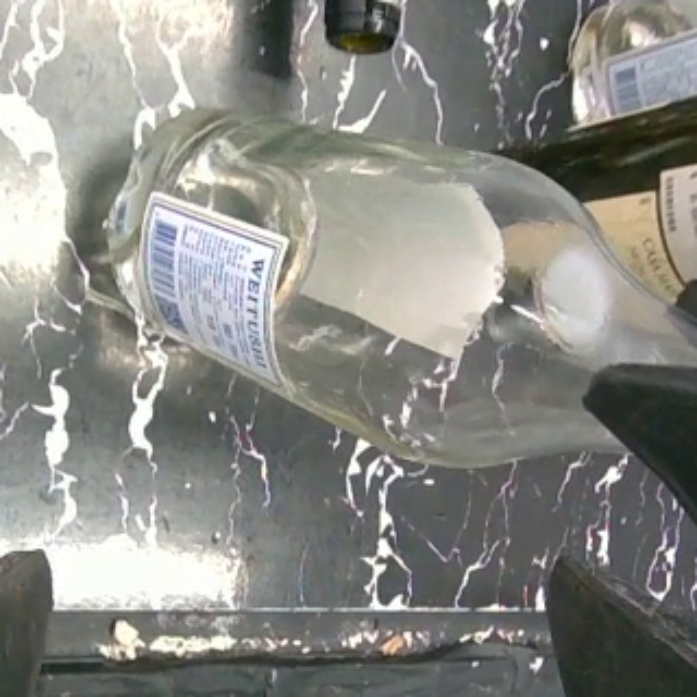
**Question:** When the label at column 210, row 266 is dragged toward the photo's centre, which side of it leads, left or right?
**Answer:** right

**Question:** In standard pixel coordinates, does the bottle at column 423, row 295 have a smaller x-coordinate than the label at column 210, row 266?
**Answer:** no

